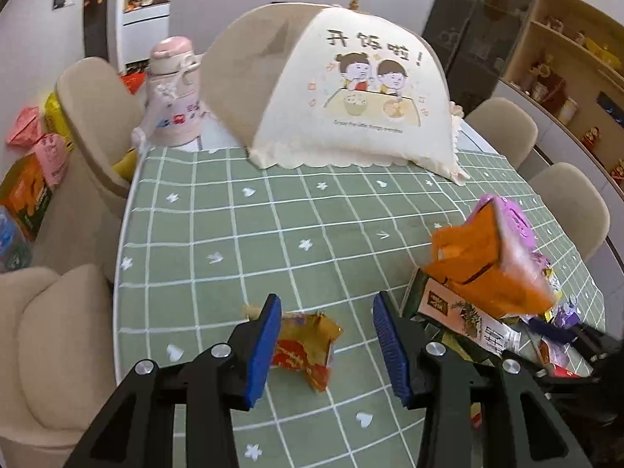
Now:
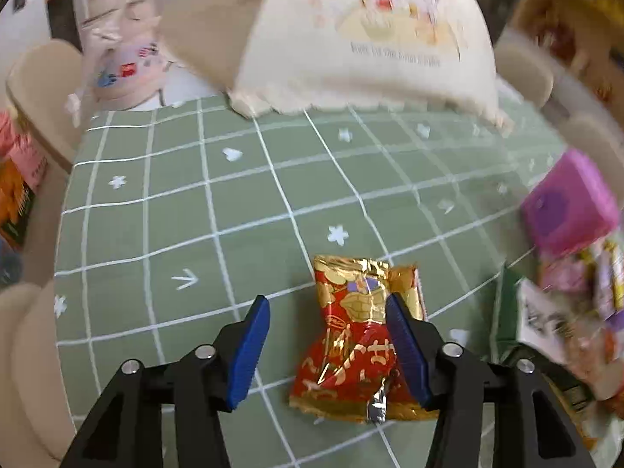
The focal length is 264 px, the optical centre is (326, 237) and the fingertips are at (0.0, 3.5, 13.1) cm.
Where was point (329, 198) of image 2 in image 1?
[304, 224]
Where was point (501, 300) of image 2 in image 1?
[411, 292]
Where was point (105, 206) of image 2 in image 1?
[165, 211]
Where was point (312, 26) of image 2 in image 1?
[308, 104]
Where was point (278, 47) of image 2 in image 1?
[284, 120]
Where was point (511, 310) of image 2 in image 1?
[416, 296]
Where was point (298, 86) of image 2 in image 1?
[295, 148]
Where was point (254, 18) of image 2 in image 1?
[268, 98]
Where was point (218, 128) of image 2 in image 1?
[240, 173]
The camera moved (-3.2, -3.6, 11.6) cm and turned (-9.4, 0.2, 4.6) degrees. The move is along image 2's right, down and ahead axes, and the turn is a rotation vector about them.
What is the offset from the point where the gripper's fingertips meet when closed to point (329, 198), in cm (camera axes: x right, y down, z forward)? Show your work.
In image 1: (304, 224)
Lens distortion: small
With the camera's turn undone = (304, 224) rotated by (9.4, -0.2, -4.6) degrees = (300, 182)
Shift in x = 300 - 329 = -29 px
Pixels from centre = 300 - 326 = -26 px
Depth = (focal length × move right - pixels from centre × move ahead) / shift = (264 × (-3.2) - (-26) × 11.6) / (-29) = (-844.8 - (-301.6)) / (-29) = -543.2 / (-29) = 18.7 cm
Right of the camera = (x - centre x) × depth / focal length = (329 - 326) × 18.7 / 264 = 0.2 cm
Down from the camera = (y - centre y) × depth / focal length = (198 - 237) × 18.7 / 264 = -2.8 cm
From the fingertips = (right, down, depth) - fingertips = (0.2, -2.8, 18.7) - (0.0, 3.5, 13.1) = (0.2, -6.3, 5.6) cm
Is that point where the fingertips would close? no
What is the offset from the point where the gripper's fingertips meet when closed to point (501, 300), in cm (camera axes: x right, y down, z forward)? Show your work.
In image 1: (411, 292)
Lens distortion: too large to triangulate
Estimated depth ≈ 14.9 cm
Right of the camera ≈ 12.1 cm
Down from the camera ≈ 4.3 cm
From the fingertips = (right, down, depth) - fingertips = (12.1, 4.3, 14.9) - (0.0, 3.5, 13.1) = (12.1, 0.8, 1.8) cm
Is that point where the fingertips would close? no
